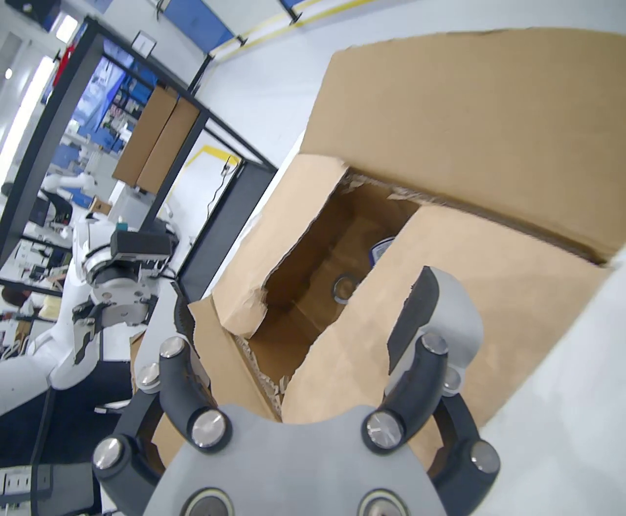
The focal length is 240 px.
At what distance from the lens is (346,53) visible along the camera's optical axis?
0.256 m

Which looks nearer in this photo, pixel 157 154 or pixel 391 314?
pixel 391 314

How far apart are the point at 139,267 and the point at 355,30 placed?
7.636ft

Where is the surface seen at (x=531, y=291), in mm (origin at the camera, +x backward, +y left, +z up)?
(-131, -128, -17)

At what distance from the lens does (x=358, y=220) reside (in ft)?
1.355

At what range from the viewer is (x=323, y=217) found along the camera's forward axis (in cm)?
39.5

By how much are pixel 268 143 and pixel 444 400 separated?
2.090 metres

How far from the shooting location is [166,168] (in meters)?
0.732

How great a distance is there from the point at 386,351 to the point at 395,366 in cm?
9.9

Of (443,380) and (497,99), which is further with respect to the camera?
(497,99)

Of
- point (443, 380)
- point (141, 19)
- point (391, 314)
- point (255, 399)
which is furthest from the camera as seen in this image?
point (141, 19)

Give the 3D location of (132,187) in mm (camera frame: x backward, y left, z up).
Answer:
(-723, 548, 233)

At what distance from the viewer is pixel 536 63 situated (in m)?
0.133

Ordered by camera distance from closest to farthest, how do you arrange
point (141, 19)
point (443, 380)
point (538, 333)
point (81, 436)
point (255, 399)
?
point (443, 380)
point (538, 333)
point (255, 399)
point (81, 436)
point (141, 19)

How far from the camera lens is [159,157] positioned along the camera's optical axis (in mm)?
711

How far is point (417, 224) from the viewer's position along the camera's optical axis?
184 millimetres

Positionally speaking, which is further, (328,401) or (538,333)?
(328,401)

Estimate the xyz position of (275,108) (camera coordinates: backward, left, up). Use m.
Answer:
(-2.034, 0.287, 1.356)

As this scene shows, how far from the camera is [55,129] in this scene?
0.629 metres

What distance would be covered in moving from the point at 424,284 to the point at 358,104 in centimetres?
22.6

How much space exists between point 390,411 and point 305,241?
34.6cm

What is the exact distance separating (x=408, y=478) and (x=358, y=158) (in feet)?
0.782

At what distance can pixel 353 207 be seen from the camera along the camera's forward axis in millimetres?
385
